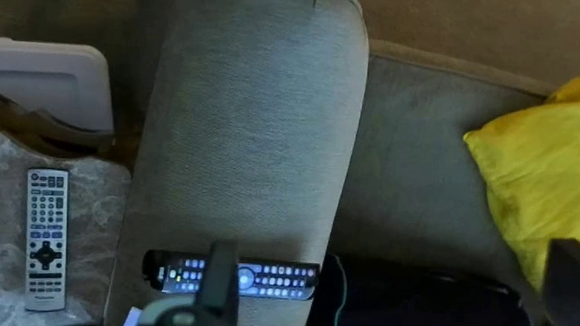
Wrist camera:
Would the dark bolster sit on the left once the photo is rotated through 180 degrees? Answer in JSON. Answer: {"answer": "yes"}
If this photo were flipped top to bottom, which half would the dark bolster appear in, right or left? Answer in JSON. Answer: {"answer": "right"}
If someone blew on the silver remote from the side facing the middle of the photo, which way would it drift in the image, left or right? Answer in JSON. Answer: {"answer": "left"}
